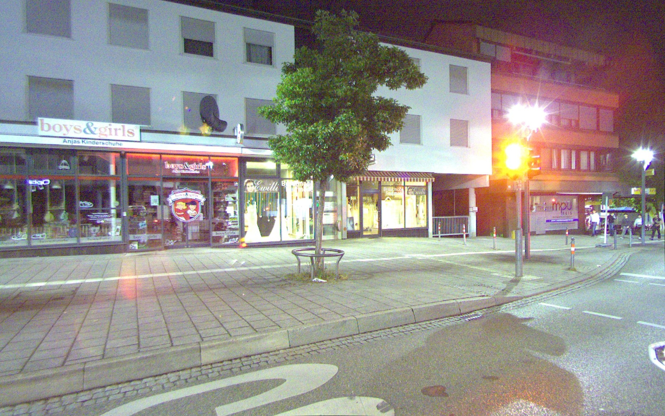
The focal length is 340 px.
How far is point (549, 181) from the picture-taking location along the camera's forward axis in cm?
2053

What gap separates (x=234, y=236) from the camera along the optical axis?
11.7 m

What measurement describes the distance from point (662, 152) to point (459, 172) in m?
19.9

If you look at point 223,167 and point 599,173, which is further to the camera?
point 599,173

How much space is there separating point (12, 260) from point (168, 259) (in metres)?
3.62

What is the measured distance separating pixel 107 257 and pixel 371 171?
461 inches

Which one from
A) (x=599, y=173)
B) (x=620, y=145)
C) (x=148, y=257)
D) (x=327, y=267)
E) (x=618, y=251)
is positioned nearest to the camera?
(x=327, y=267)

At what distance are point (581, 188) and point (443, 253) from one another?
16.1 meters

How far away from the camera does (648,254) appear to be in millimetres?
13192

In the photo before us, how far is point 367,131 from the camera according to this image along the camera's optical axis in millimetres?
6635

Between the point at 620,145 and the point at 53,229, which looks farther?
the point at 620,145

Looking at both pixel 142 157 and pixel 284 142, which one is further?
pixel 142 157

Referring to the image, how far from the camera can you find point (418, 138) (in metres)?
18.4

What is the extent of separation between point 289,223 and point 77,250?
811 centimetres

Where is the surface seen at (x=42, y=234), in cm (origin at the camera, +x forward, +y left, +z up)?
(959, 823, -66)

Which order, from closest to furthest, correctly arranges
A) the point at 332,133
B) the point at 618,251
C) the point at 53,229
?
1. the point at 332,133
2. the point at 53,229
3. the point at 618,251

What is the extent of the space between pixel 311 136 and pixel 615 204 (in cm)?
3727

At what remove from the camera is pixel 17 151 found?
9502 mm

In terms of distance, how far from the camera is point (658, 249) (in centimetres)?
1540

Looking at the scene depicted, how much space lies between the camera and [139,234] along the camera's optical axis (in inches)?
416

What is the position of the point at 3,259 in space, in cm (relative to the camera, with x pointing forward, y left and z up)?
(849, 824, -117)

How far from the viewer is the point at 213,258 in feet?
30.8

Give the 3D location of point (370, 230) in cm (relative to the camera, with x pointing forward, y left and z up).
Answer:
(1923, -198, -107)
